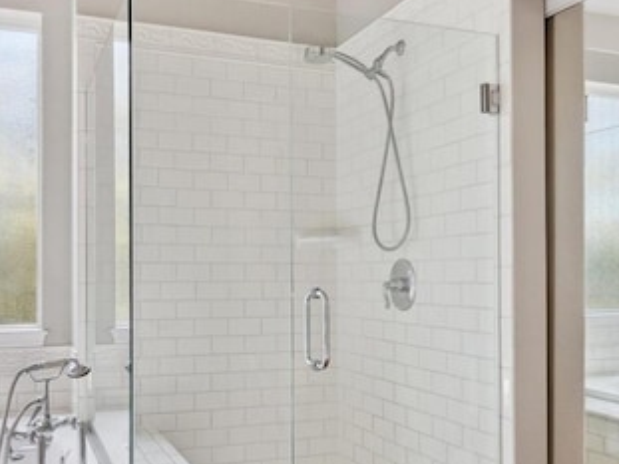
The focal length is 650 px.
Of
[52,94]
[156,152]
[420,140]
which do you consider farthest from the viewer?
[52,94]

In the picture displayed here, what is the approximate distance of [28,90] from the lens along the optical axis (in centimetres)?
299

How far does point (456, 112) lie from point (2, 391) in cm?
225

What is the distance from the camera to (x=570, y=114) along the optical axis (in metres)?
2.26

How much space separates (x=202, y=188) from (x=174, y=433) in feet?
2.71

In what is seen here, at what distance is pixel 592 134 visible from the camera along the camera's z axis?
226cm

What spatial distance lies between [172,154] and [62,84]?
3.90 ft

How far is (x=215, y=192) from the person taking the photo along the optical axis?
7.21ft

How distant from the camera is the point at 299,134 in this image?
2380 millimetres

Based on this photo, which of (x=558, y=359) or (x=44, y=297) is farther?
(x=44, y=297)

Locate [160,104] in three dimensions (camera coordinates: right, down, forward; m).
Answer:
(-0.51, -0.43, 2.15)

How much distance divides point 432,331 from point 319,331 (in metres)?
0.43

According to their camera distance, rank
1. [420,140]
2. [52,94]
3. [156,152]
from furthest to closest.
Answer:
[52,94] > [420,140] > [156,152]

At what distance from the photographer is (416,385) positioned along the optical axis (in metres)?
2.47

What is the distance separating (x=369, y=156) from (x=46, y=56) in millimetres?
1645

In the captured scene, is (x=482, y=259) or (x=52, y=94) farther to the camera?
(x=52, y=94)

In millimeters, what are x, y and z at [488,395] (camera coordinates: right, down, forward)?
(585, 550, 2268)

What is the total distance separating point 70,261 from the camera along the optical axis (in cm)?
296

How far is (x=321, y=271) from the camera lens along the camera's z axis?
230cm

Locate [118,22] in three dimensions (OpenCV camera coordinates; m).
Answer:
(-0.67, -0.73, 2.23)

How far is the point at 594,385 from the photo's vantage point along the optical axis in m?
2.23

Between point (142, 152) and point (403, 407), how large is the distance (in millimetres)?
1353

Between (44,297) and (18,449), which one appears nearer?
(18,449)
